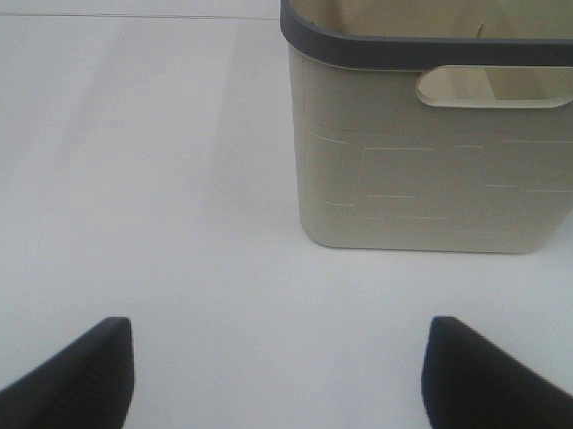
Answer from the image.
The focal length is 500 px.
To line the gripper up with the beige embossed bin at <408, 180>, it needs to move 97 millimetres right.
